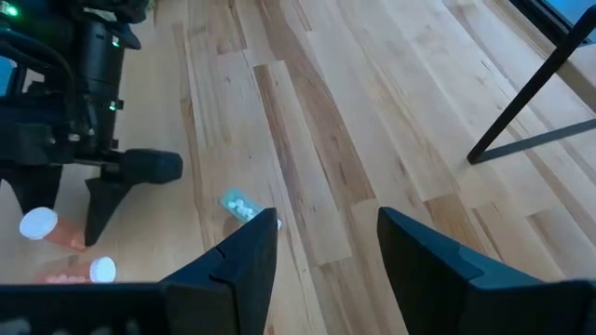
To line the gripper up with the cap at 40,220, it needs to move 23.8 cm left.
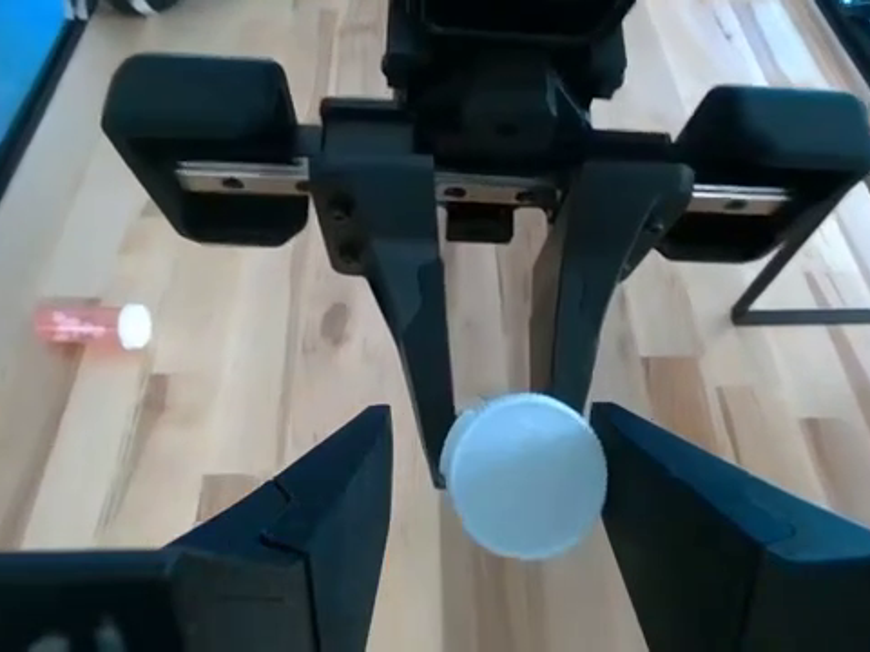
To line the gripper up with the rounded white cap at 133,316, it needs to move 20.3 cm left.
